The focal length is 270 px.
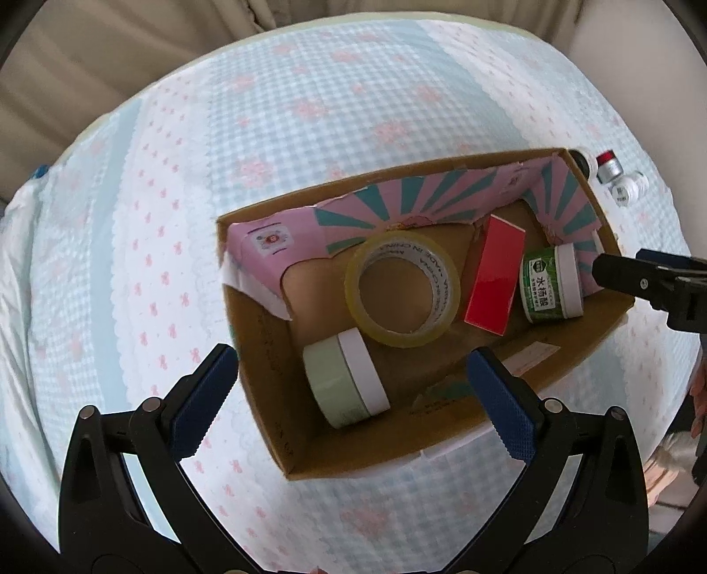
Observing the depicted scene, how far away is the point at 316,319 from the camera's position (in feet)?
0.805

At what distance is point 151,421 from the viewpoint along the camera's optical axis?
54mm

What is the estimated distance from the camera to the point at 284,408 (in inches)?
6.63

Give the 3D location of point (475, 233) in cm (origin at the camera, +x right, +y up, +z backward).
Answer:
(12.6, 3.9, -26.2)

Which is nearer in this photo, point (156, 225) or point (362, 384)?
point (362, 384)

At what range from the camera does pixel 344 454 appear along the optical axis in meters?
0.150

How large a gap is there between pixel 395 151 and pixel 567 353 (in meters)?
0.285

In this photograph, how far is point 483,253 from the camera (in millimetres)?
231

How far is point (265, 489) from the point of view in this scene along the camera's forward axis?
0.201 metres

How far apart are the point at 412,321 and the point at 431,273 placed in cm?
4.8

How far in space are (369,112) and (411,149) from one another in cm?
8.6

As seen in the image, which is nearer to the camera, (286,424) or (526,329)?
(286,424)

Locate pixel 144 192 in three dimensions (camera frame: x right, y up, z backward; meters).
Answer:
(-0.309, 0.116, -0.304)

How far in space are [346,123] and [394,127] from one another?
0.064 m

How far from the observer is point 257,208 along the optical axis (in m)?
0.168

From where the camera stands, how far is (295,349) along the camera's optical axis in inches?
9.12

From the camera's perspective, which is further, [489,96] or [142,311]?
[489,96]

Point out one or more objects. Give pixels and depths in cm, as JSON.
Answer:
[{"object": "cardboard box", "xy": [264, 353], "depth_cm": 17.8}]
